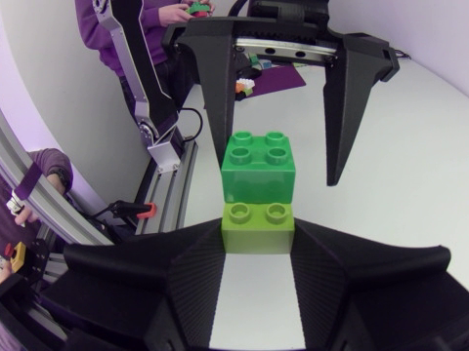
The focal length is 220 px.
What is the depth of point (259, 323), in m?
0.233
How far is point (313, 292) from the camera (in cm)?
6.2
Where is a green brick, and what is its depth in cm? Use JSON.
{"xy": [261, 163], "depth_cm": 10.5}
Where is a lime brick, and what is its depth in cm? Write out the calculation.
Pixel: (257, 223)
Opposite edges: (257, 254), (258, 204)
Size in the image = sqrt((258 - 257)**2 + (254 - 204)**2) = 50 px
Physical size ~ 2.4 cm
Depth = focal length * physical size / size in the image = 220 * 2.4 / 50 = 10.6 cm
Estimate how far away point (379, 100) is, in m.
0.536
